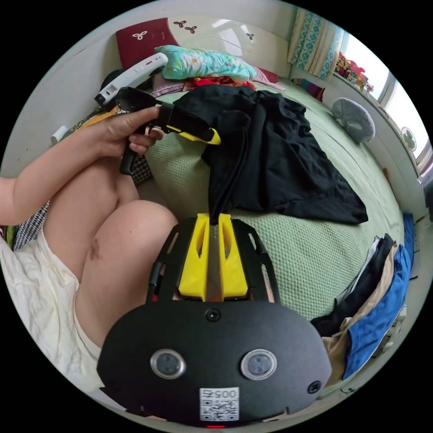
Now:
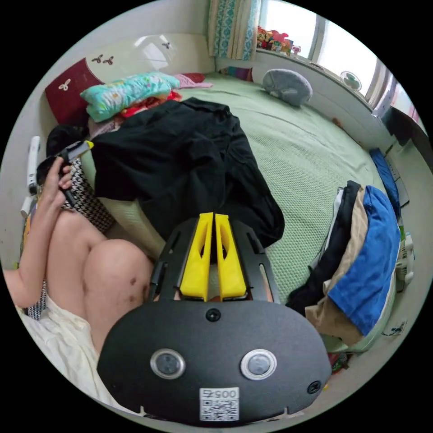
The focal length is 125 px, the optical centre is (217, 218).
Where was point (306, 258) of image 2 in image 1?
[336, 290]
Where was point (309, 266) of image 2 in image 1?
[335, 299]
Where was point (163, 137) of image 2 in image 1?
[242, 114]
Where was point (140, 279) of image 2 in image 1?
hidden
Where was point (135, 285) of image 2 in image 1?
hidden
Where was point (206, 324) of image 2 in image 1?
on the gripper
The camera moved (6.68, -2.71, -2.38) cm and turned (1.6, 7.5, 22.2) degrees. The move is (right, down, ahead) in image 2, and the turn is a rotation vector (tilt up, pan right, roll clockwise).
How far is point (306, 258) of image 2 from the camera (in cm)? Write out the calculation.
Same point in image 1: (336, 290)
Lens distortion: too large to triangulate
Depth ≈ 20.0 cm
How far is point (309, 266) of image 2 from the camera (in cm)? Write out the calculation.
Same point in image 1: (335, 299)
Lens distortion: too large to triangulate
Depth ≈ 19.3 cm
